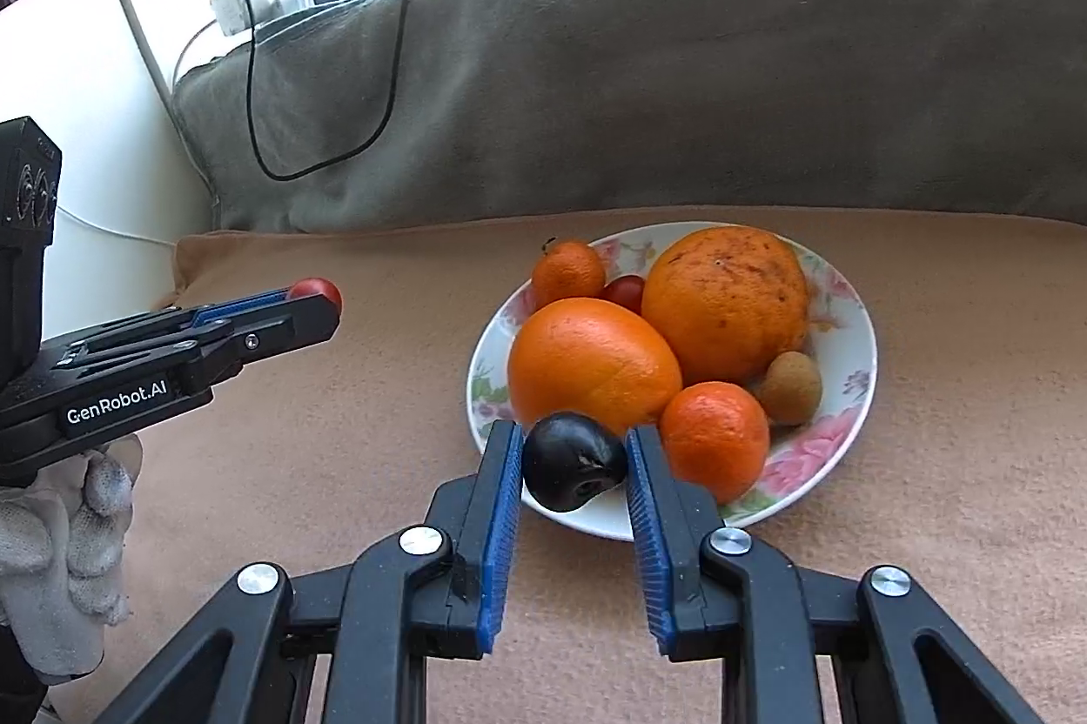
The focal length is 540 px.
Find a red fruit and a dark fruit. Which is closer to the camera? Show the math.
Red fruit: pixel (314, 285), depth ≈ 19.8 cm
Dark fruit: pixel (571, 459), depth ≈ 11.8 cm
Compare the depths: 11.8 < 19.8
Closer: dark fruit
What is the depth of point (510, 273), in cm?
34.1
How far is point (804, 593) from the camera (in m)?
0.06
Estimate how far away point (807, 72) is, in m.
0.24
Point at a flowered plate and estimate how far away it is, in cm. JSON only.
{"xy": [842, 345], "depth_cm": 20.4}
